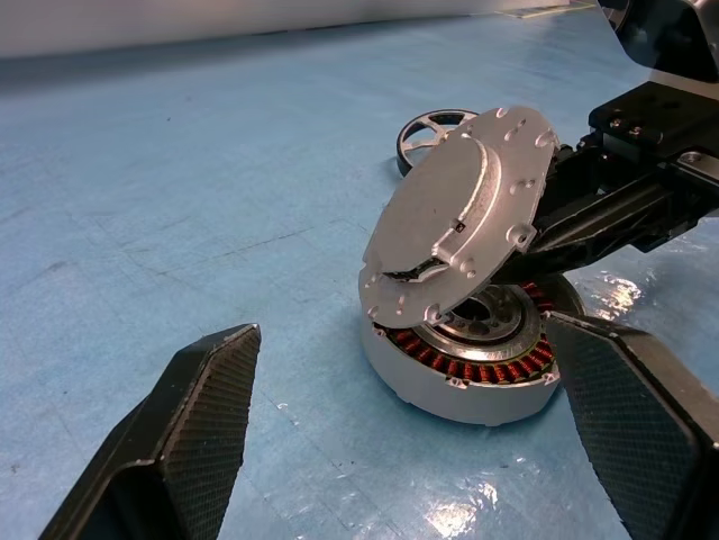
How far does the camera sit from point 351,359, in metres?
Answer:
The camera is 0.190 m from point 351,359.
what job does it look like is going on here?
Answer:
It looks like a motor is being put together or taken apart, with a round metal plate held over its open housing.
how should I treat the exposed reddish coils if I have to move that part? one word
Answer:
Gently
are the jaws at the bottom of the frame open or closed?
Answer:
Open, nothing between the tips
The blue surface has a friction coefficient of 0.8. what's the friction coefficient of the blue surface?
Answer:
The blue surface's friction coefficient is 0.8.
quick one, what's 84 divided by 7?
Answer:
It's 12
